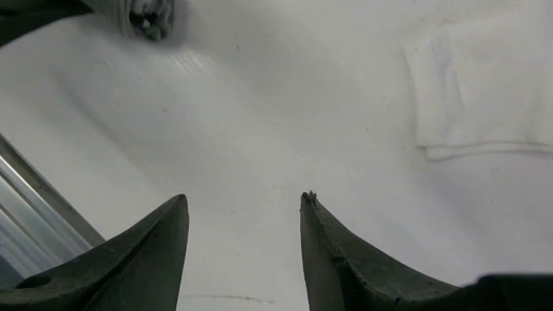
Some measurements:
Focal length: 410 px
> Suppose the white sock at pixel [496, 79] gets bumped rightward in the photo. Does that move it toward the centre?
no
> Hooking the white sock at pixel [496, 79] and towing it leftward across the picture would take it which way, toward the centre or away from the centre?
toward the centre
